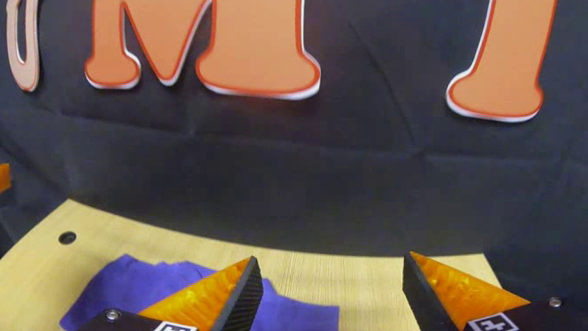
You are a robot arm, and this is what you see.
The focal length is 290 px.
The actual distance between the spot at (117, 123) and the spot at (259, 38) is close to 28.6 cm.
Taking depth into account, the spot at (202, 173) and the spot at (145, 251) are 28.4 cm apart.
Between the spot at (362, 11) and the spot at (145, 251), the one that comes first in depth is the spot at (362, 11).
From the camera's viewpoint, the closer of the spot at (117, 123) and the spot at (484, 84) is the spot at (484, 84).
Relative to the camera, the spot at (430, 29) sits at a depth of 24.4 cm.
